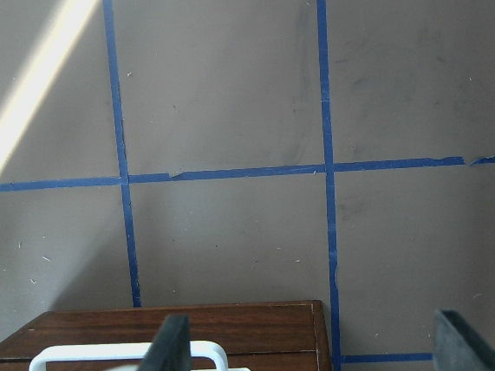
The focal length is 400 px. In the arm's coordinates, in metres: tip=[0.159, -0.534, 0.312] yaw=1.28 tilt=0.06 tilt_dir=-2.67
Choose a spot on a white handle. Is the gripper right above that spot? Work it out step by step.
White handle: pixel (211, 350)
Going straight down, the gripper lands at: (302, 207)
Offset right in the image ≈ -0.077 m
Offset up in the image ≈ -0.091 m
Image right, in the arm's axes = (cos(yaw), sin(yaw)) = (cos(1.28), sin(1.28)) = (0.287, 0.958)
Image up, in the arm's axes = (-sin(yaw), cos(yaw)) = (-0.958, 0.287)
Move = offset right × image right + offset up × image up = -0.077 × (0.287, 0.958) + (-0.091) × (-0.958, 0.287) = (0.065, -0.100) m
Goal = tip + move = (0.159, -0.534) + (0.065, -0.100) = (0.224, -0.634) m
Length of the move = √(0.065² + (-0.100)²) = 0.119 m
Lined up (within 0.02 m)? 0.119 ≥ 0.02, so no
